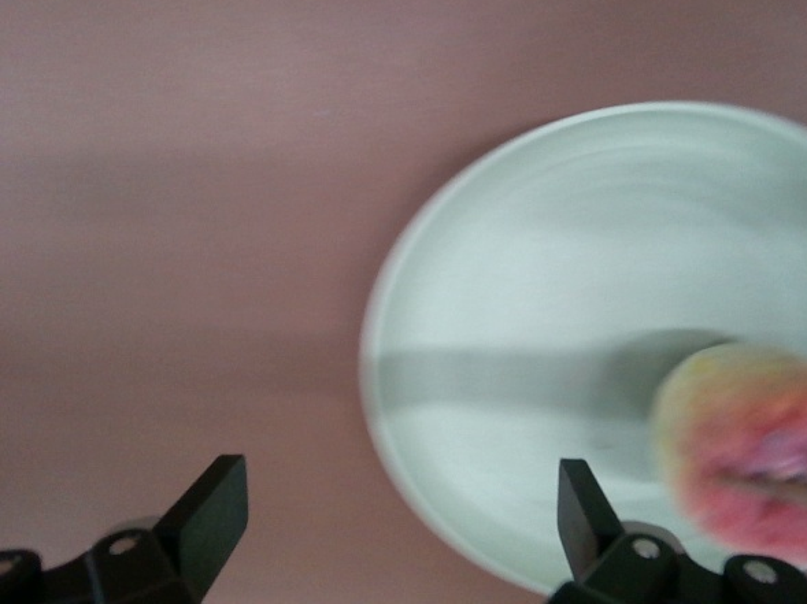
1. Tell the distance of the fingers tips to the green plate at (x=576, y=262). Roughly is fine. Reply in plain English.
11 cm from the fingertips.
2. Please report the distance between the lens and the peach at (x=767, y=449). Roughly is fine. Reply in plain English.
Roughly 17 cm from the viewpoint.
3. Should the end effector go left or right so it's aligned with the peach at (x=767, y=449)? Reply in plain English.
Right, judging by the image.
